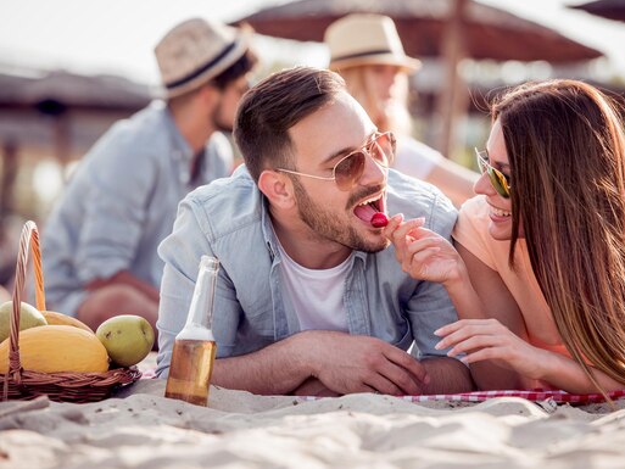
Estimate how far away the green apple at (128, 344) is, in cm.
312.1
